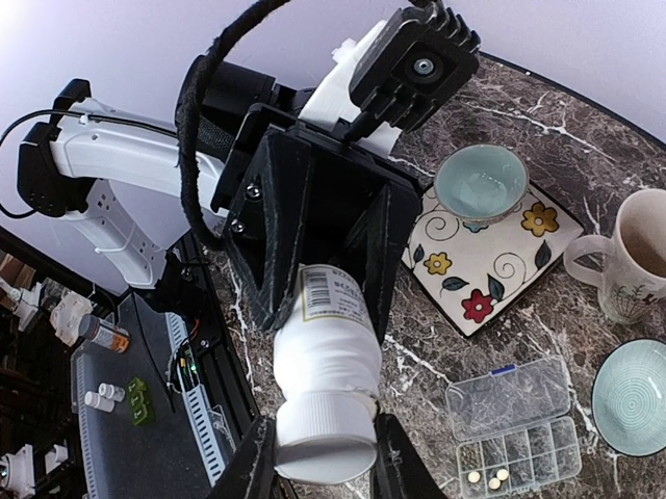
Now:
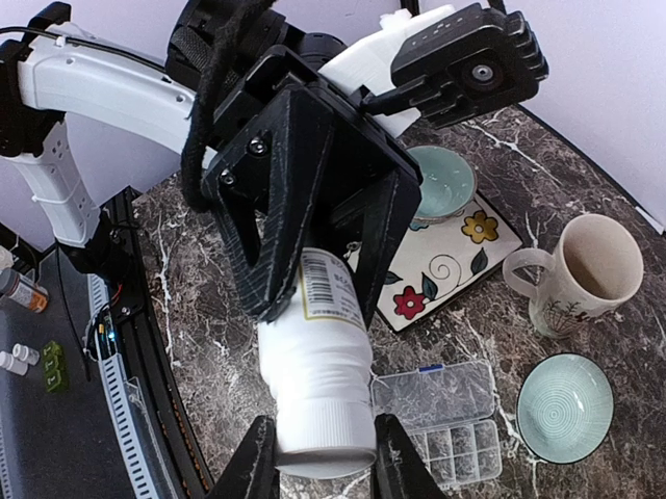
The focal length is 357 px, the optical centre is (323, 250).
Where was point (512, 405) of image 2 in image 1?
[589, 399]
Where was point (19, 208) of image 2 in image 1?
[90, 260]
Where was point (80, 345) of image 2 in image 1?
[163, 381]
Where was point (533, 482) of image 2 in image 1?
[614, 478]
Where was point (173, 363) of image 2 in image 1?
[254, 389]
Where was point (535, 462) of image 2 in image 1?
[615, 456]
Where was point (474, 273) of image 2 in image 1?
[538, 268]
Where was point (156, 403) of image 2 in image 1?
[240, 428]
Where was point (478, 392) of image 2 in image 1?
[553, 389]
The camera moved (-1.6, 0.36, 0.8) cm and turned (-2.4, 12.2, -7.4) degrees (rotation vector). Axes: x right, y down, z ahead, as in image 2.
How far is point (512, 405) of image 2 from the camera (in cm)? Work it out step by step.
Same point in image 1: (589, 399)
Lens distortion: too large to triangulate
Depth by eye ≈ 33.1 cm
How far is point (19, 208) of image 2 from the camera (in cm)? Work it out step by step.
Same point in image 1: (90, 260)
Lens distortion: too large to triangulate
Depth by eye ≈ 54.8 cm
